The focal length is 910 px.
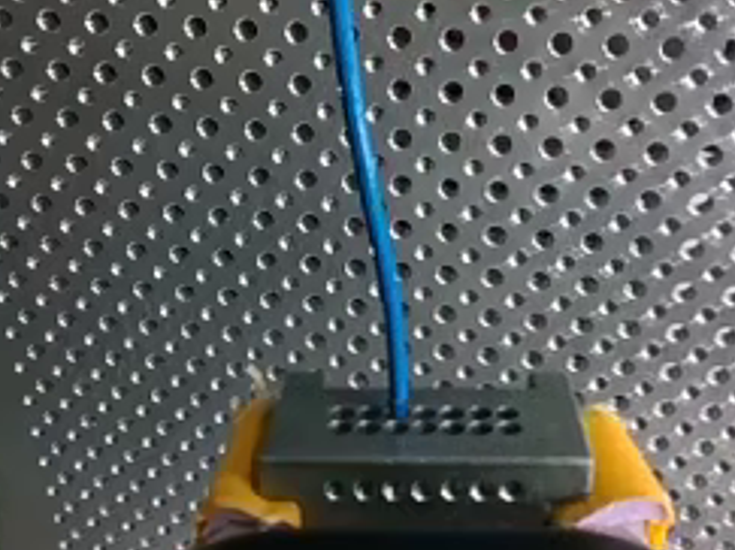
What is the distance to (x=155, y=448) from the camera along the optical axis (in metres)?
0.472

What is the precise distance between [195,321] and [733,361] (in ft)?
0.796

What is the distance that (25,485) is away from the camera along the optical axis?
502 millimetres

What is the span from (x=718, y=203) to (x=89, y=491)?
35.2cm

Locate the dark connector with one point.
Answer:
(421, 439)

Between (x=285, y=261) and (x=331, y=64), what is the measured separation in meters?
0.091

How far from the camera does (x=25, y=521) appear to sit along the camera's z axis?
0.516 m

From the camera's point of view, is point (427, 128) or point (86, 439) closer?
point (427, 128)

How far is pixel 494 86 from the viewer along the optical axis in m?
0.350

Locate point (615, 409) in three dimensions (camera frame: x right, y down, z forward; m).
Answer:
(0.114, 0.062, 0.410)

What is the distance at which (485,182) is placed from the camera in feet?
1.211

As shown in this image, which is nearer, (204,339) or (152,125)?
(152,125)

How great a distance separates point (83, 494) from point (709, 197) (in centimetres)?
35.5

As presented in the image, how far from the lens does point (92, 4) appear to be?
36.4 centimetres

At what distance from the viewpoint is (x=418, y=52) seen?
34.9cm

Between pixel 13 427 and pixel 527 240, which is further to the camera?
pixel 13 427

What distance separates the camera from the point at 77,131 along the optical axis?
39.2 centimetres

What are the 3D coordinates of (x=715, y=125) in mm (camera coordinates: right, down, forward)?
(131, -57, 341)

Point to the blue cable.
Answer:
(364, 173)
